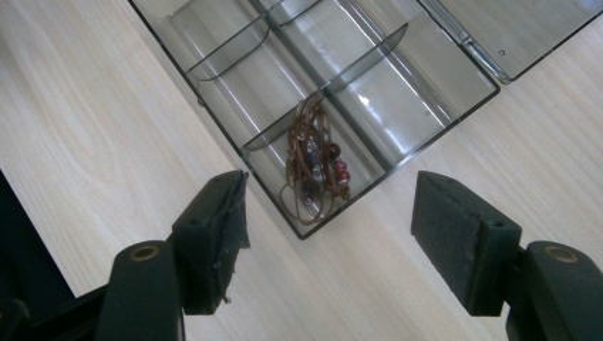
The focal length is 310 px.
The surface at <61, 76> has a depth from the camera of 22.5 cm.
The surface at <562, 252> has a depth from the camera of 6.4 cm.
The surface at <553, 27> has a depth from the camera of 19.7 cm.
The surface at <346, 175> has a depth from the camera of 18.4 cm.
